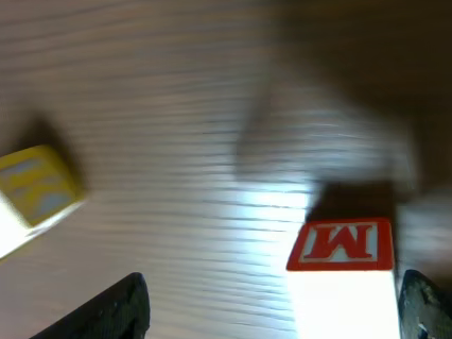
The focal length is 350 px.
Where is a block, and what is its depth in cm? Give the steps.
Location: (340, 263)
Edges: (290, 294), (394, 286)
Size in pixels = √((394 - 290)² + (294 - 286)²) = 104 px
True size ≈ 3.0 cm
Distance = focal length × true size / size in pixels = 350 × 3.0 / 104 = 10.1 cm
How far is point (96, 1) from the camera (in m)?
0.12
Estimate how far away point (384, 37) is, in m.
0.10
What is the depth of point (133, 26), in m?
0.12
